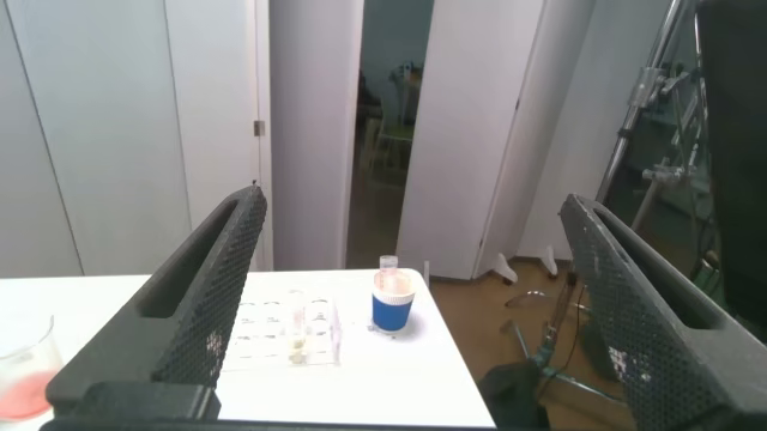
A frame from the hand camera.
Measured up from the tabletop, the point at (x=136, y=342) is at 412 mm.
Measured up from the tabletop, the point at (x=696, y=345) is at 420 mm.
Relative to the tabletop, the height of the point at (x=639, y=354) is 409 mm.
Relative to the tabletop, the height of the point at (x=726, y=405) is 419 mm.
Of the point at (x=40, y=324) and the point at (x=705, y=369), the point at (x=40, y=324) is lower.
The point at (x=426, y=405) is 0 mm above the tabletop.
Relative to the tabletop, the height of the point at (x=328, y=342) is 0 mm.
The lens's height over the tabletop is 468 mm.
